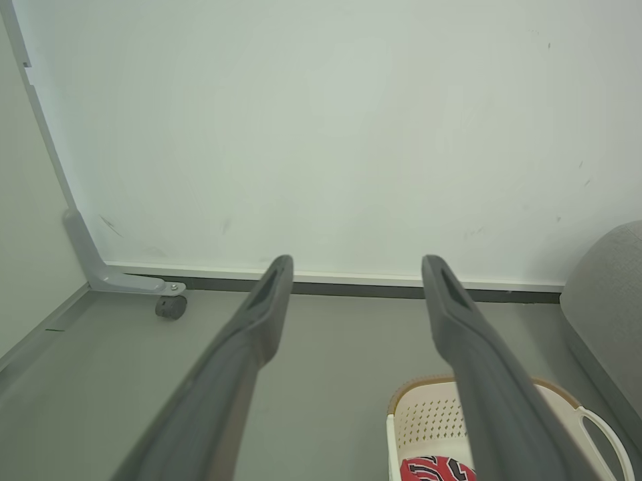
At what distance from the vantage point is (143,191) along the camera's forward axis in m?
0.725

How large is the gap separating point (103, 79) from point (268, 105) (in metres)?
0.303

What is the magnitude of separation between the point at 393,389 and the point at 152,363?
48.1 centimetres

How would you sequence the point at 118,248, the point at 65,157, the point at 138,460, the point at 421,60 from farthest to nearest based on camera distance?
the point at 118,248, the point at 65,157, the point at 421,60, the point at 138,460

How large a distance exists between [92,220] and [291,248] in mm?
449

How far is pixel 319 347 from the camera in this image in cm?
69.7

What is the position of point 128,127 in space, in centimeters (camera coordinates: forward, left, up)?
(66.3, 37.2, 21.9)

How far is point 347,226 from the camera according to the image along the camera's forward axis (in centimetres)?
73.3

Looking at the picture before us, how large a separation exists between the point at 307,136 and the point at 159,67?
0.287m

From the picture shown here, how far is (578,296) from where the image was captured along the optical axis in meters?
0.587

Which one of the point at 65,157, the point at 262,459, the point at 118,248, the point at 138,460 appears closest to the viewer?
the point at 138,460

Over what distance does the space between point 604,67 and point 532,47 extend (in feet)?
0.491

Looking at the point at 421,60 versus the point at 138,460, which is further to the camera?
the point at 421,60

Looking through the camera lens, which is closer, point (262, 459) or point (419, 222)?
point (262, 459)

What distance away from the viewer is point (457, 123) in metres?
0.609

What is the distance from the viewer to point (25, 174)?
1.920ft

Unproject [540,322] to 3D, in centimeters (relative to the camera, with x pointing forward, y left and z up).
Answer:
(74.3, -55.6, -20.7)

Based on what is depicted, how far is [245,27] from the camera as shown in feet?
1.863

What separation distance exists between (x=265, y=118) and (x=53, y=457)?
668mm

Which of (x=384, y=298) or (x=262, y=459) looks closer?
(x=262, y=459)

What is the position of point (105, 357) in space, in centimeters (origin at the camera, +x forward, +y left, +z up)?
(67.0, 43.1, -23.5)

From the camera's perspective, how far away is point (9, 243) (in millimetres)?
567

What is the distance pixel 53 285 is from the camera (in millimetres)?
659
